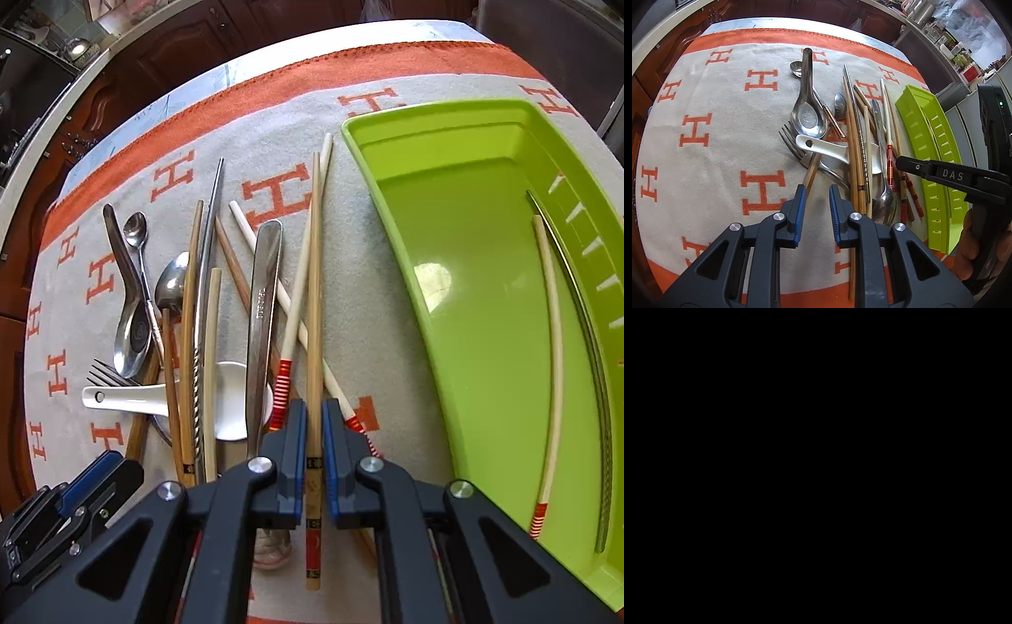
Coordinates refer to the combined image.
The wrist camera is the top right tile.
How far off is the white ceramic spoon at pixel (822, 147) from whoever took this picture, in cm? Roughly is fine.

It's 14 cm away.

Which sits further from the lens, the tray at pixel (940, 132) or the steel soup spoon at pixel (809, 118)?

The tray sits farther back.

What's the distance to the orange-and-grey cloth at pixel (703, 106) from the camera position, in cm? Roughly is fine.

Around 14 cm.

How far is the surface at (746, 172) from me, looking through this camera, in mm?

133 mm or so.

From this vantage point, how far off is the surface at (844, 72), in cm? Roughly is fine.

About 23 cm.

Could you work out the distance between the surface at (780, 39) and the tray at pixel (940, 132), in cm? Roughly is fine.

I'd say 38 cm.

